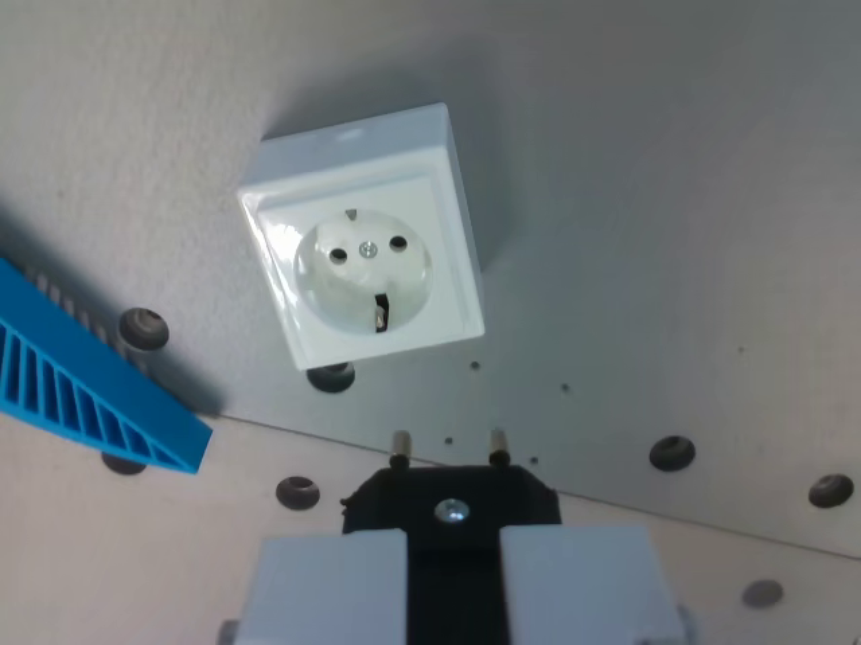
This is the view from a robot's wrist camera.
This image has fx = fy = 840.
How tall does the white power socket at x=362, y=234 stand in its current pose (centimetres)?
4.9
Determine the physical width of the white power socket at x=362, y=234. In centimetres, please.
5.9
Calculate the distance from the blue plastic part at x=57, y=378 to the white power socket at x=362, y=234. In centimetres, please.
11.7
